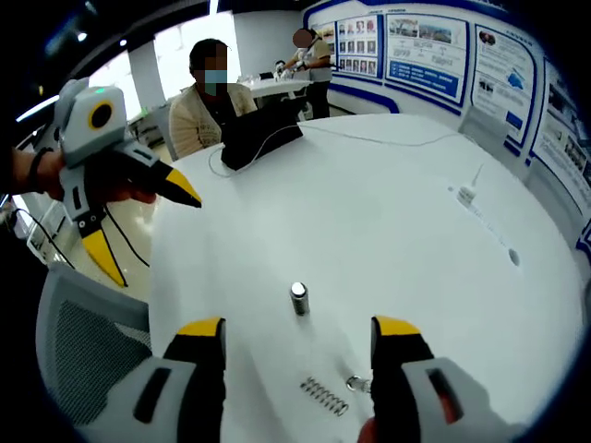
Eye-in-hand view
**Which of the two, the short metal pin @ (299,297) or the spot at pixel (301,188), is further from the camera?**
The spot at pixel (301,188).

**How far does the spot at pixel (165,156) lie from the point of view of this shot? A rough figure will do.**
2491 millimetres.

**If you measured straight from the spot at pixel (301,188) to the short metal pin @ (299,297) with a ruler, what would you get? A rough figure will do.**
224 millimetres.

**Compared with the spot at pixel (233,308), is the spot at pixel (421,197) closer to the camera? (Y/N)**
N.

**does the spot at pixel (286,215) sit further than 400 millimetres away from the lens
(Y/N)**
N.

**The spot at pixel (367,102) is how far from the camera? A rough figure will do.**
2394 millimetres.

**the depth at the spot at pixel (410,199)? A rough figure will do.**
306 millimetres.

**What distance separates the spot at pixel (165,156) from the spot at pixel (286,215)? A rough figure will do.**
3304 millimetres.

